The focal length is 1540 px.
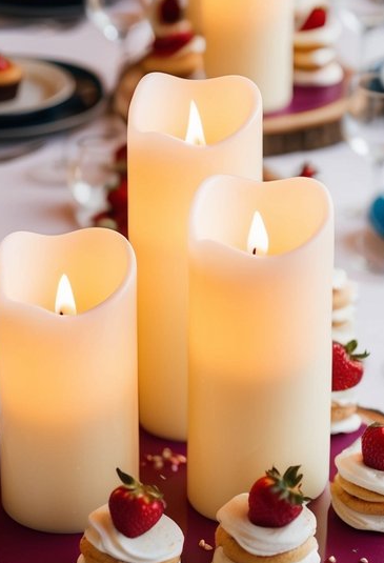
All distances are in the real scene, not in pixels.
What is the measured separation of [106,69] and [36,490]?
52.5 inches

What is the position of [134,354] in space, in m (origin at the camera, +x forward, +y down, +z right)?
(1.22, 0.06, -0.05)

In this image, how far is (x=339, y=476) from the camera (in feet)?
4.19

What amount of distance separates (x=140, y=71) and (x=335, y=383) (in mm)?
964

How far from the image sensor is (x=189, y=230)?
3.87ft

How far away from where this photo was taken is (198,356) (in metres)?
1.21

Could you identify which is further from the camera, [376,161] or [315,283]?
[376,161]

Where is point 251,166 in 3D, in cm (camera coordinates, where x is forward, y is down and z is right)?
(134, -10, 5)

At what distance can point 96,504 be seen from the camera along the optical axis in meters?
1.25

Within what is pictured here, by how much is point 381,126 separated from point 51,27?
94cm

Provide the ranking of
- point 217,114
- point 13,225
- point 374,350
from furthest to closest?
1. point 13,225
2. point 374,350
3. point 217,114

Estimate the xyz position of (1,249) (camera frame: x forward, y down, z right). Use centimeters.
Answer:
(120, -2, -15)

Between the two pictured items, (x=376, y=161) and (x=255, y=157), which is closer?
(x=255, y=157)

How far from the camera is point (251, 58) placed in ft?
6.75

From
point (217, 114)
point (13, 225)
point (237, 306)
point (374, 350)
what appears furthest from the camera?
point (13, 225)

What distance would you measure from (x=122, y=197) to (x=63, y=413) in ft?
1.48

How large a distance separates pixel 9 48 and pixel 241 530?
1.55 m

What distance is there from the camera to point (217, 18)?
2.02m

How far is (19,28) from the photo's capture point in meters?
2.65

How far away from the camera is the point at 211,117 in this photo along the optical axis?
1.40 m

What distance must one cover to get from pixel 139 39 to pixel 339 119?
1.08ft

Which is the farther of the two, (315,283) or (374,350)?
(374,350)

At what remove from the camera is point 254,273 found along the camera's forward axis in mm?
1159
